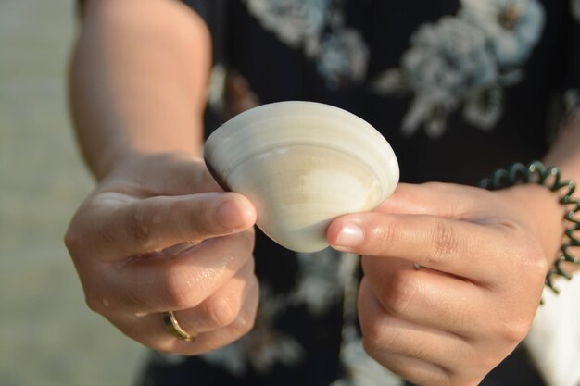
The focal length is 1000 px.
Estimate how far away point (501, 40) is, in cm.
52.0
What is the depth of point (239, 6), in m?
0.56
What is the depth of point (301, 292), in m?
0.57
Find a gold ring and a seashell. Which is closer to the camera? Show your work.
Gold ring: pixel (176, 328), depth ≈ 41.6 cm
Seashell: pixel (302, 168), depth ≈ 37.4 cm
Comparison: 37.4 < 41.6
Answer: seashell
